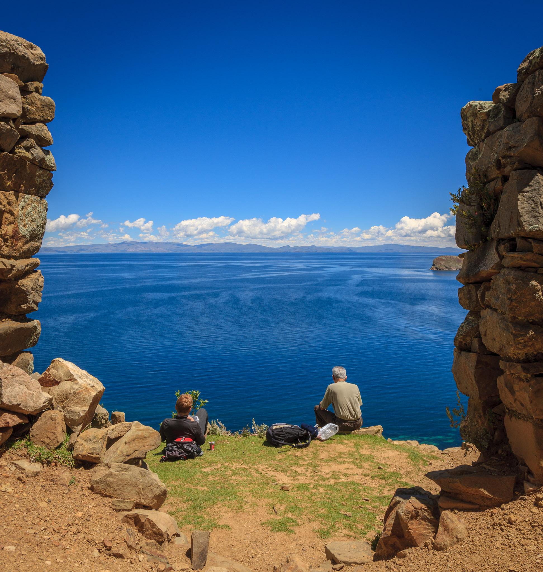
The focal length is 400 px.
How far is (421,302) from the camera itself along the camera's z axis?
208 ft

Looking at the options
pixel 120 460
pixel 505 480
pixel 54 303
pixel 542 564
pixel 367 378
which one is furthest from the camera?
pixel 54 303

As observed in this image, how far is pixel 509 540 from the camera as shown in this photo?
200 inches

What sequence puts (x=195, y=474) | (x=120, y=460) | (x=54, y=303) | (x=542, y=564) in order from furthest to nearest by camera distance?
(x=54, y=303) > (x=195, y=474) > (x=120, y=460) > (x=542, y=564)

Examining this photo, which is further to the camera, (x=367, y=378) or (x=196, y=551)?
(x=367, y=378)

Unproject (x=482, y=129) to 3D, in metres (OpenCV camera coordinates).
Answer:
(3.89, -2.88, 7.36)

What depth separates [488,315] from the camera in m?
6.56

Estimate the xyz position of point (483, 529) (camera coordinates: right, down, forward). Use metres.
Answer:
(2.89, 3.31, 5.43)

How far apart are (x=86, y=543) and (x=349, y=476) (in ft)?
19.5

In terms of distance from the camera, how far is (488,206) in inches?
274

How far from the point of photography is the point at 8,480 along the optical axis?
6.16 metres

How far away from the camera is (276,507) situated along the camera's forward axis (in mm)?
8031

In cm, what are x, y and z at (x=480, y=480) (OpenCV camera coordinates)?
(307, 286, 587)

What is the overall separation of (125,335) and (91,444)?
3498 centimetres

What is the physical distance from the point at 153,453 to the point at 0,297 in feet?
18.7

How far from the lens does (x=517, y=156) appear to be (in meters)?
6.09

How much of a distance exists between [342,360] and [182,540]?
26.2 meters

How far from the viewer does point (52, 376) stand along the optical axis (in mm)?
8117

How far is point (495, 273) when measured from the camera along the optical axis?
6629 mm

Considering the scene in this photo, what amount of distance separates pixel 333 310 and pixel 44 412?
165 feet

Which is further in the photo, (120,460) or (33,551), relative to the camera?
(120,460)

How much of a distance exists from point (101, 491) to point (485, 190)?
8.34 meters
